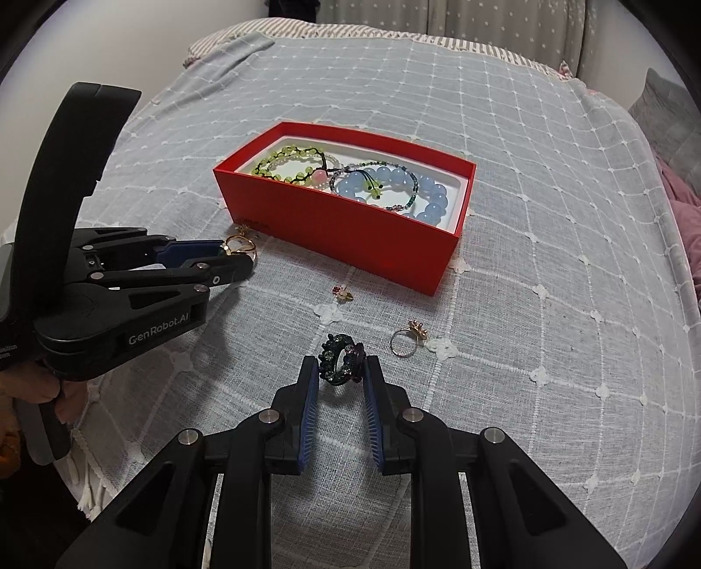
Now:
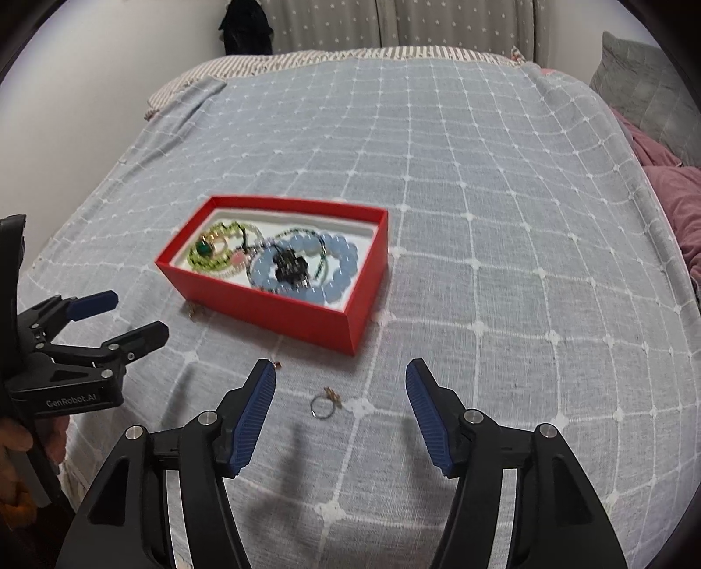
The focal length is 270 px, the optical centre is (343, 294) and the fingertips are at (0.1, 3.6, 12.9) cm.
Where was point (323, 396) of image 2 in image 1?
[404, 333]
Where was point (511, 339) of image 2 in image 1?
[566, 309]
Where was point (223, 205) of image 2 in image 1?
[292, 132]
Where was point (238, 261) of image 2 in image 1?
[320, 179]
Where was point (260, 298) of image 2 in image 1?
[351, 209]
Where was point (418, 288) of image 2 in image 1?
[488, 246]
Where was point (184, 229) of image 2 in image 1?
[251, 144]
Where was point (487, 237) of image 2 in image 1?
[541, 218]
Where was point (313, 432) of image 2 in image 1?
[391, 371]
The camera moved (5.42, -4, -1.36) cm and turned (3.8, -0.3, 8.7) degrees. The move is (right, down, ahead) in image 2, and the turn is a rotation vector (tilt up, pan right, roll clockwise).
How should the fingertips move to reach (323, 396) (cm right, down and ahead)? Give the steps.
Same point in image 1: (404, 333)
Lens distortion: small
Corrected for the turn = (404, 333) rotated by (-3.8, 0.3, -8.7) degrees = (413, 342)
Parallax in x = 413 - 323 = 90 px
Pixels from centre = 413 - 343 = 70 px
Depth = (focal length * move right - pixels from centre * move ahead) / parallax = (270 * 5.42 - 70 * (-1.36)) / 90 = (1463.4 - (-95.2)) / 90 = 1558.6 / 90 = 17.3 cm
Right of the camera: about -1.3 cm
Down from the camera: about 6.9 cm
From the fingertips = (right, down, depth) - fingertips = (-1.3, 6.9, 17.3) - (0.1, 3.6, 12.9) = (-1.4, 3.3, 4.4) cm
Between the fingers? no
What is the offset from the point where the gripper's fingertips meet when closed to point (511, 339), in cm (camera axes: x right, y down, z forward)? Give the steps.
Same point in image 1: (566, 309)
Lens distortion: too large to triangulate
Estimated depth: about 17.7 cm
Right of the camera: about 13.0 cm
Down from the camera: about 3.5 cm
From the fingertips = (right, down, depth) - fingertips = (13.0, 3.5, 17.7) - (0.1, 3.6, 12.9) = (12.9, -0.1, 4.8) cm
Between the fingers? no
